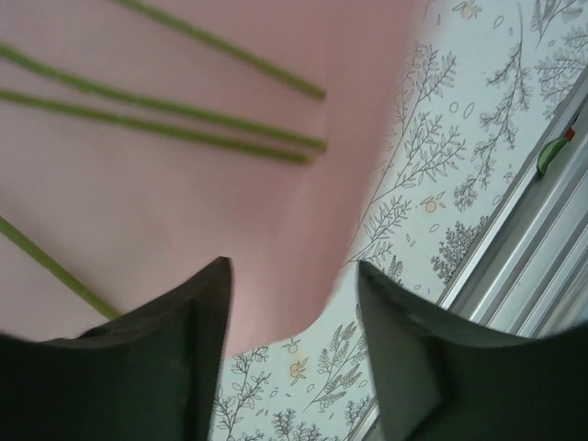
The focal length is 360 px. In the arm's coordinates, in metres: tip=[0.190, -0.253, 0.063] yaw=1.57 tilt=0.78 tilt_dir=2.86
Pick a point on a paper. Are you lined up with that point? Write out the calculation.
Paper: at (133, 210)
Spot straight below the gripper: (268, 242)
Error right in the image ≈ -0.069 m
Error up in the image ≈ 0.020 m
Image right, in the arm's axes = (cos(yaw), sin(yaw)) = (cos(1.57), sin(1.57)) = (0.001, 1.000)
Image up, in the arm's axes = (-sin(yaw), cos(yaw)) = (-1.000, 0.001)
Move = error right · image right + error up · image up = -0.069 · (0.001, 1.000) + 0.020 · (-1.000, 0.001) = (-0.020, -0.069) m
Target = tip + move = (0.190, -0.253) + (-0.020, -0.069) = (0.170, -0.322) m
Distance to move = √((-0.020)² + (-0.069)²) = 0.072 m
Lined up (within 0.02 m)? 0.072 ≥ 0.02, so no
